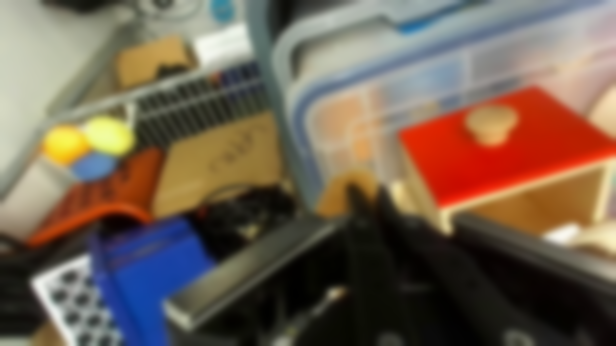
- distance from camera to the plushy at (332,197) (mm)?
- 179 mm
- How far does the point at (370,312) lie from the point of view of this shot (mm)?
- 76 mm
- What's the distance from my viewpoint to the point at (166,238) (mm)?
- 477 mm
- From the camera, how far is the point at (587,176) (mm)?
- 244 mm
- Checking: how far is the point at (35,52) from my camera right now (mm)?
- 790 mm
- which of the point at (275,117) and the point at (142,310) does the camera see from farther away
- The point at (142,310)
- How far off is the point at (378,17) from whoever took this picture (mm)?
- 340 mm
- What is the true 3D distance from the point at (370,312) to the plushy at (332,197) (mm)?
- 105 mm
